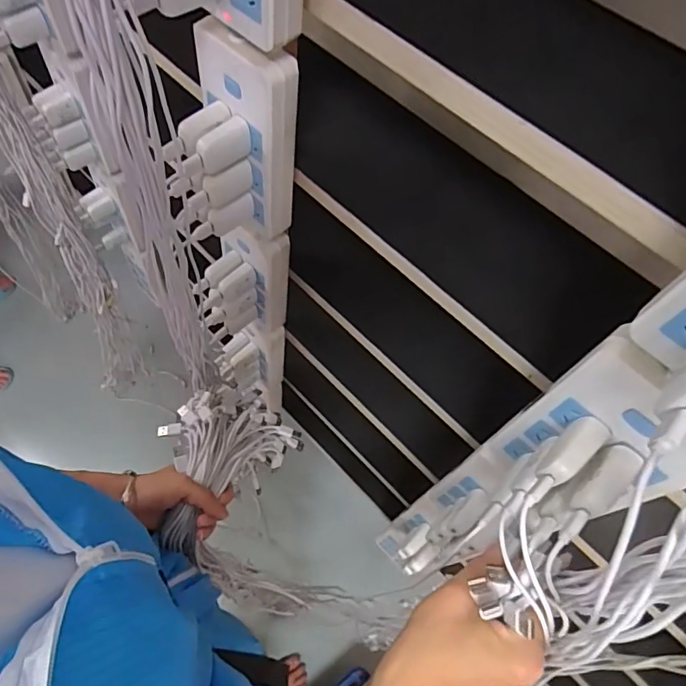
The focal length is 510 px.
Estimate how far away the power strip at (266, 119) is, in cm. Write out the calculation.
Opposite edges: (242, 39), (269, 239)
Real span: about 18.7 cm
Span in pixels = sqrt((269 - 242)^2 + (239 - 39)^2) = 202 px
Depth = focal length * real span / span in pixels = 510 * 18.7 / 202 = 47.2 cm
